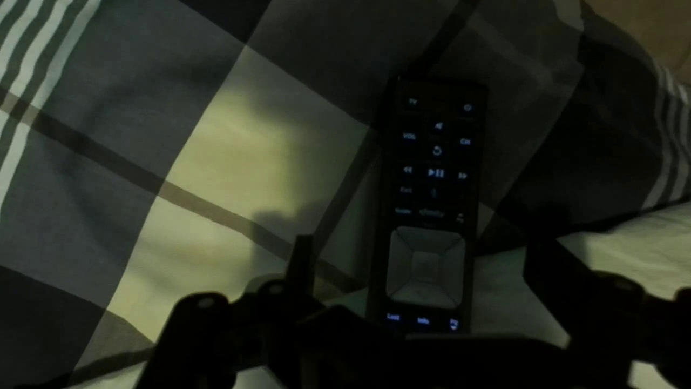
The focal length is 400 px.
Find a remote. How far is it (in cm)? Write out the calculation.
Location: (429, 202)
Edge pixels: (379, 201), (477, 209)
Apparent size = sqrt((477 - 379)**2 + (209 - 201)**2) = 98 px
Physical size ~ 4.3 cm
Distance = focal length * physical size / apparent size = 400 * 4.3 / 98 = 17.6 cm
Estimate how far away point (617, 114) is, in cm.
21.1
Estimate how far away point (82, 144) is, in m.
0.191
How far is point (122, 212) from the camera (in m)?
0.198
